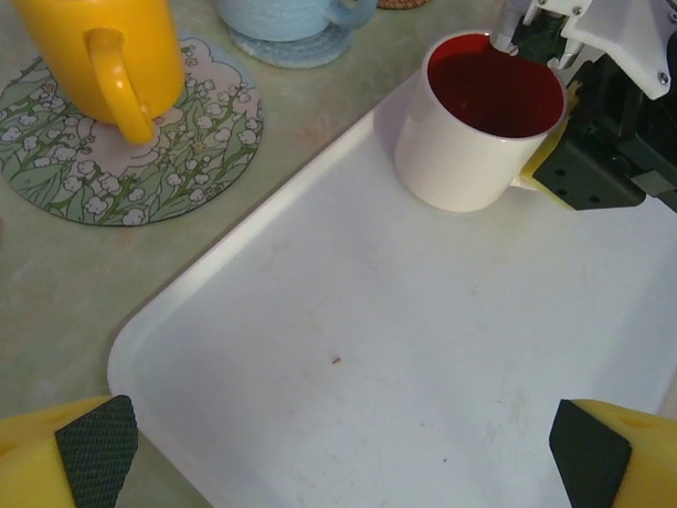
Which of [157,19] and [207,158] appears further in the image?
[207,158]

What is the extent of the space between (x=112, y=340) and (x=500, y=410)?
22.3 centimetres

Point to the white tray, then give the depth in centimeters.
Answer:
(348, 324), 25.8 centimeters

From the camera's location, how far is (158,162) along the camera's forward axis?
0.29 meters

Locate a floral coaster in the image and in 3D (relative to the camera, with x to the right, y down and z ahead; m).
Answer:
(50,147), at (-0.192, -0.071, 0.286)

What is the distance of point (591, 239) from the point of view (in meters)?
0.30

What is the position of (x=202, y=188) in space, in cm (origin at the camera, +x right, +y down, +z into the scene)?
(-9.0, -4.3, 28.7)

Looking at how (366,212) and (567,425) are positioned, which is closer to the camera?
(567,425)

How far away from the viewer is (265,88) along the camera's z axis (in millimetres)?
333

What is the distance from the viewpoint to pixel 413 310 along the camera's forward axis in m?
0.27

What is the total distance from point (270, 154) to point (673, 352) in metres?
0.29

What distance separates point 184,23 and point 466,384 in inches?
13.65

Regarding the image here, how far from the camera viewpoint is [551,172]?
239 millimetres

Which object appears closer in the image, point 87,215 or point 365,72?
point 87,215

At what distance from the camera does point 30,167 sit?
27.9 centimetres

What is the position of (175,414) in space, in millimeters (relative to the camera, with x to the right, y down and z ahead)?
(-86, 84, 226)

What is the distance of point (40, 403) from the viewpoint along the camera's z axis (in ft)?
0.73

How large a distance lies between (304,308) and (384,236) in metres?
0.07

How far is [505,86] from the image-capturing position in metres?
0.27
